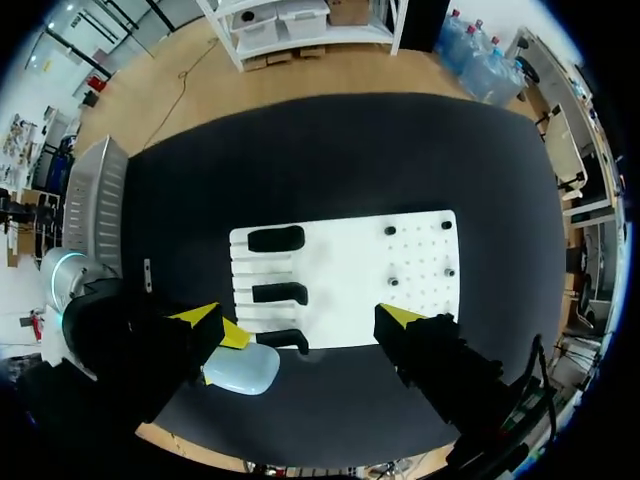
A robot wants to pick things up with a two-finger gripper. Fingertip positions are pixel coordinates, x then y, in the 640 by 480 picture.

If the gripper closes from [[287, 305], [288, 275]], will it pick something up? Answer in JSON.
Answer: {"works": true}

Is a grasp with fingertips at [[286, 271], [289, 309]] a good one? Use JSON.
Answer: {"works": true}

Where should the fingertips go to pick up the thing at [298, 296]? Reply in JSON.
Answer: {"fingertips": [[282, 273], [284, 308]]}

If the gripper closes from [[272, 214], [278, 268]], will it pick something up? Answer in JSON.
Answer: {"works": true}

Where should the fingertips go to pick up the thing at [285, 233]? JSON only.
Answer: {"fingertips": [[278, 220], [280, 261]]}

